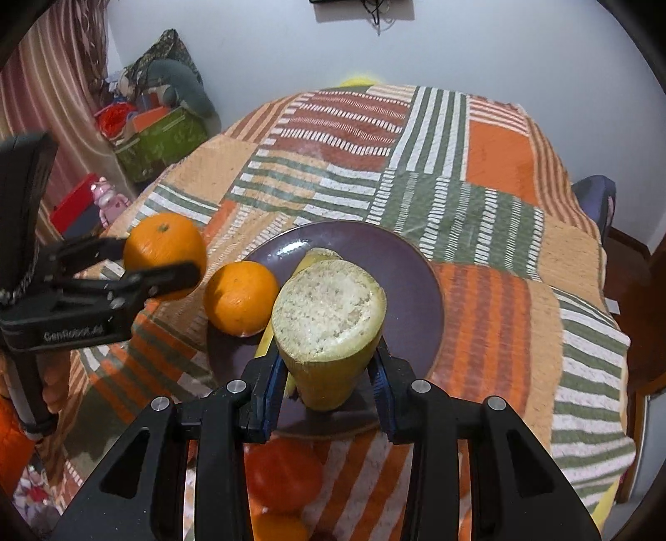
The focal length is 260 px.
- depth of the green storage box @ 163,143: 1.041 metres
